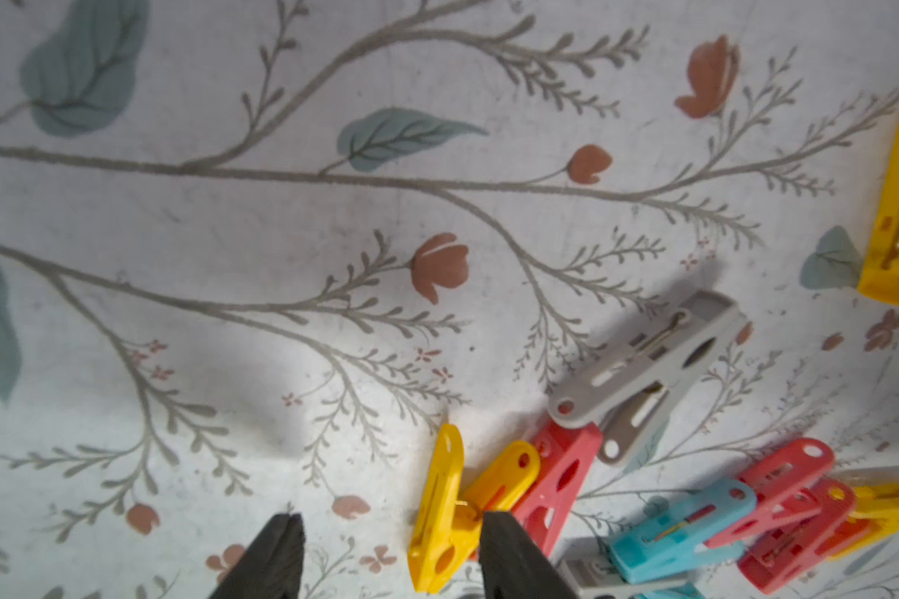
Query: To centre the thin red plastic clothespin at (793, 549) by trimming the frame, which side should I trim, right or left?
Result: Left
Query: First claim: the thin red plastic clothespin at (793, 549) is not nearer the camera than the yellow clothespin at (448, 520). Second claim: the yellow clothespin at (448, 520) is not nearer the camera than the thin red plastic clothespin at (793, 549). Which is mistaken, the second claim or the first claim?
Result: The second claim
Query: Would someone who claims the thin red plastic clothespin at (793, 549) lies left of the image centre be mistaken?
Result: Yes
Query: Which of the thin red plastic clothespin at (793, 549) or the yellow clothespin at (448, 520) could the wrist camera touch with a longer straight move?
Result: The thin red plastic clothespin
